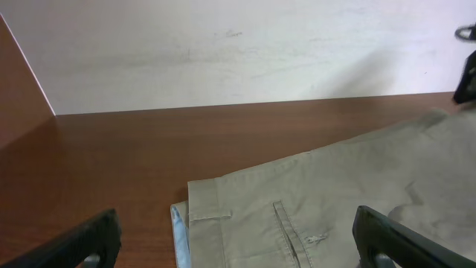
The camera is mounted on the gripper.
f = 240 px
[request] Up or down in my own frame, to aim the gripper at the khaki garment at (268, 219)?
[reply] down
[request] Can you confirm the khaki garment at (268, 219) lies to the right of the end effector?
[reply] yes
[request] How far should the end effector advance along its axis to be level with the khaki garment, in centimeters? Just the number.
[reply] 15.9
